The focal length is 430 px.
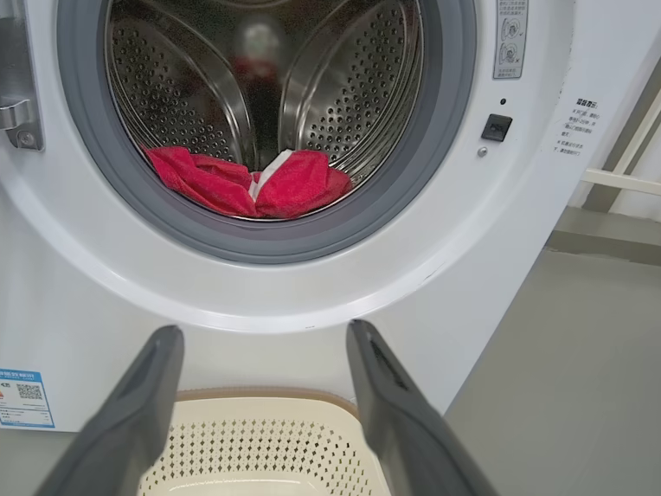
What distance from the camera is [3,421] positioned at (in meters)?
0.448

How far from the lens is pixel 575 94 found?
369 millimetres

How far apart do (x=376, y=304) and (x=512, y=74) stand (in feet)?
0.777

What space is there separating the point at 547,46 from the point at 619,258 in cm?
126.5

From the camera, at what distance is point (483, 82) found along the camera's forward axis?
1.183ft

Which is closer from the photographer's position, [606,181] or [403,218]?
[403,218]

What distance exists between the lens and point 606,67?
14.24 inches

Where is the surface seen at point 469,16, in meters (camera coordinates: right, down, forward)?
(0.101, -0.171, 0.330)

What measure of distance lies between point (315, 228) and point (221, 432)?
10.53 inches

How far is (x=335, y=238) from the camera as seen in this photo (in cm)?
41.2

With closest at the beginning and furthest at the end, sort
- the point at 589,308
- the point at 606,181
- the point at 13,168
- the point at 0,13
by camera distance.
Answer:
the point at 0,13, the point at 13,168, the point at 589,308, the point at 606,181

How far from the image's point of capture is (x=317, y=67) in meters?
0.641

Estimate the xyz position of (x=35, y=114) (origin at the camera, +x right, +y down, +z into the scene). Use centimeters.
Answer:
(-22.4, -10.2, 29.8)

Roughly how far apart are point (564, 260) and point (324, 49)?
97.8 cm

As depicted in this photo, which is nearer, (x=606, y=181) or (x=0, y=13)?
(x=0, y=13)

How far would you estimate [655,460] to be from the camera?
2.288 feet

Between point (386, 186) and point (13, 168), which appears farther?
point (386, 186)

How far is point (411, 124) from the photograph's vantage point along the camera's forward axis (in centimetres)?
39.1

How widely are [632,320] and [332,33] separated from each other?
0.954 metres

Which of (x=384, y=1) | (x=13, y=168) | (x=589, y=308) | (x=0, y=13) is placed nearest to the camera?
(x=0, y=13)

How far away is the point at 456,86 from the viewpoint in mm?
356

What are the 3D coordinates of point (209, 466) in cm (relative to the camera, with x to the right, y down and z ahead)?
(-14.5, 26.5, 49.2)

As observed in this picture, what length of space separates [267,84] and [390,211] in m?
0.344
